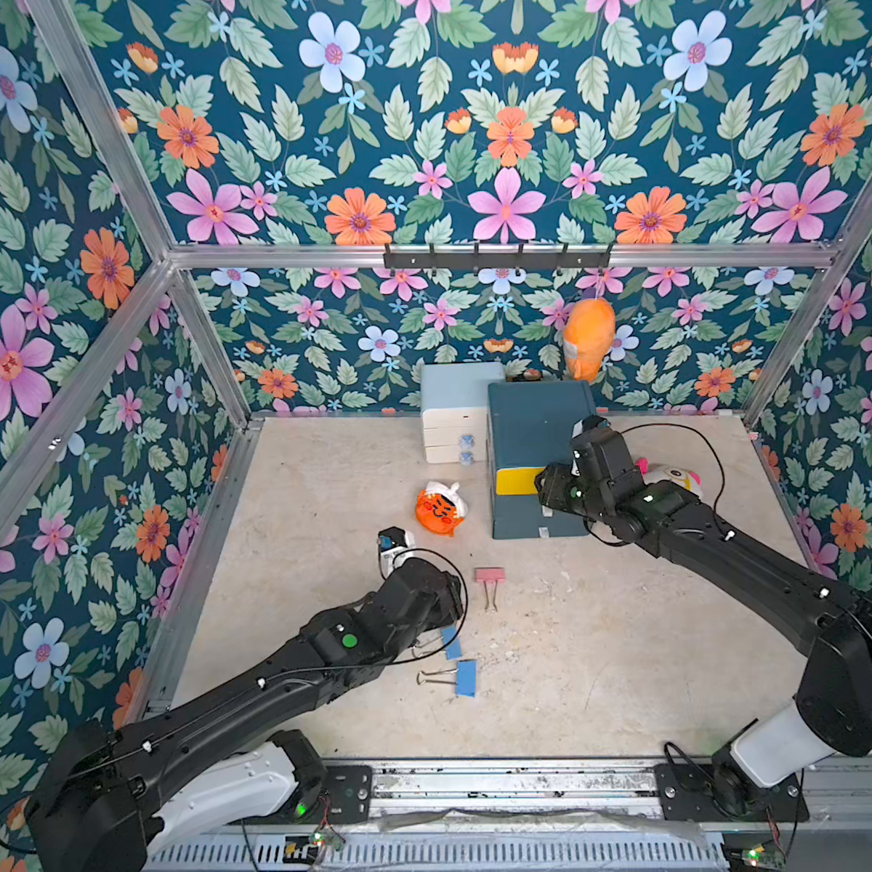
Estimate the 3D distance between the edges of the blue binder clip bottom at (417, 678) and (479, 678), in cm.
10.0
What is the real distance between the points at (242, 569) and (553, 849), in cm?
68.1
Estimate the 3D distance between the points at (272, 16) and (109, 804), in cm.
89.6
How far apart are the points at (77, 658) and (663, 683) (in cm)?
88.8
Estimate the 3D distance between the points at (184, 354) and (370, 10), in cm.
67.6
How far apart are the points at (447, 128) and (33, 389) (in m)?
0.69
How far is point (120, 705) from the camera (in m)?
0.85
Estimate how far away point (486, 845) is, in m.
0.72
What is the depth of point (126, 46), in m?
0.73
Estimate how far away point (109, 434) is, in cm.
84.6
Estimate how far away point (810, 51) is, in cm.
73.3
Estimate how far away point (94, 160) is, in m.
0.80
